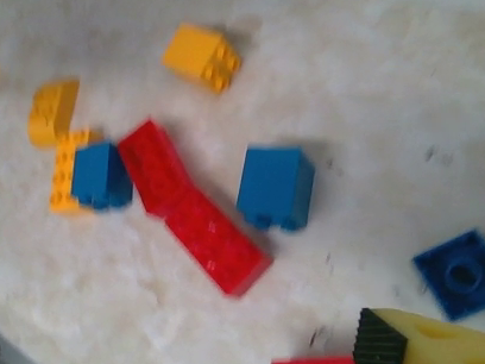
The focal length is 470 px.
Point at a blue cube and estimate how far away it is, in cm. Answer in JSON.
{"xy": [278, 174], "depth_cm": 25.5}
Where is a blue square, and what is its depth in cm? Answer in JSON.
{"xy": [466, 276], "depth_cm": 20.6}
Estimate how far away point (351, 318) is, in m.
0.24
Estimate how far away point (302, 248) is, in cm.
26.7
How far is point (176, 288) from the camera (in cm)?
29.8
